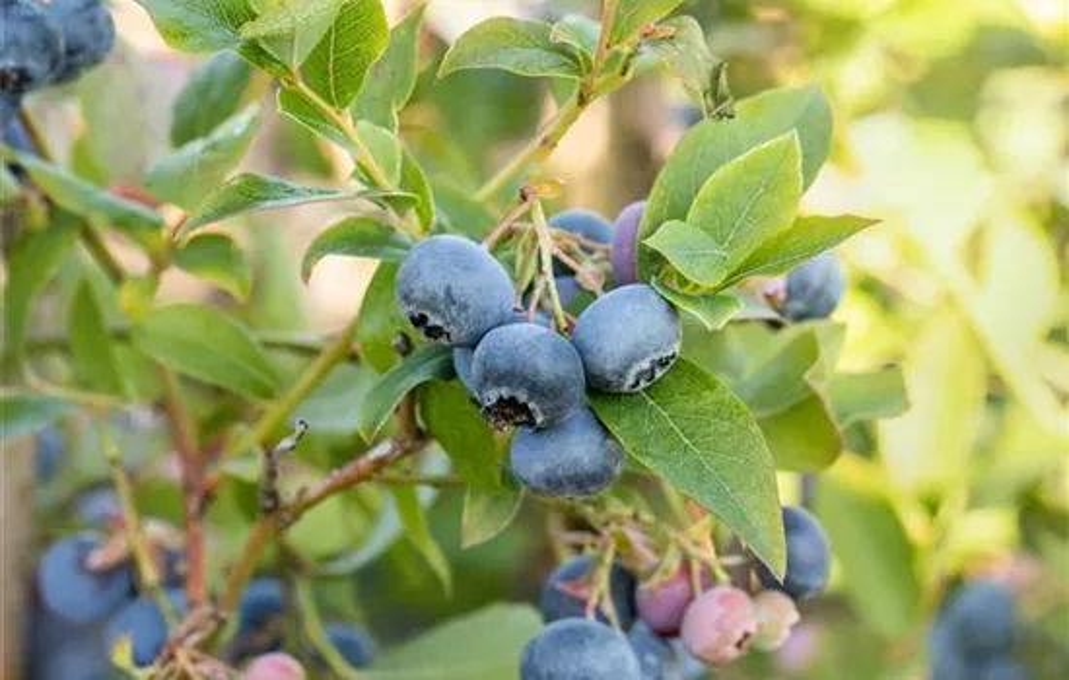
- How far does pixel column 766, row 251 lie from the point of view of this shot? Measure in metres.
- About 0.324 m.
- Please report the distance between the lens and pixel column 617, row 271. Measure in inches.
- Roughly 13.2 in from the viewpoint.
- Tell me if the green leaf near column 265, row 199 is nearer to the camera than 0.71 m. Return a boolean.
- true
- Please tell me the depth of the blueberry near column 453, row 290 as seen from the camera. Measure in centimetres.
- 30.8 cm.
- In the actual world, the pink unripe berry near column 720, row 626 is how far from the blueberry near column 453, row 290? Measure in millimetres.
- 74 mm or so.
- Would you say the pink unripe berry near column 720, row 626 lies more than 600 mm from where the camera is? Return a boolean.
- false
